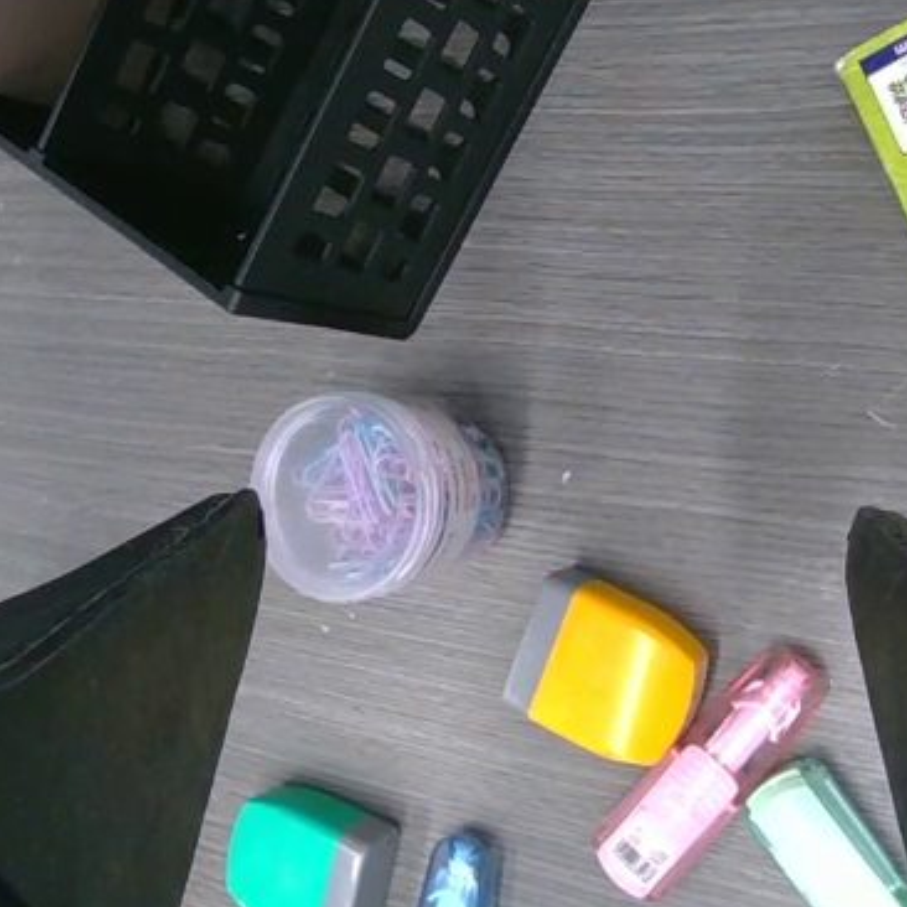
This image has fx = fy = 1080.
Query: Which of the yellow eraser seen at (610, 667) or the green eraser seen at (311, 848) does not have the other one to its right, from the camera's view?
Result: The yellow eraser.
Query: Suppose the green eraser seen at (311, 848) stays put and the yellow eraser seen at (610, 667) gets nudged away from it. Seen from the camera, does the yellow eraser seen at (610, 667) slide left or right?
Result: Right.
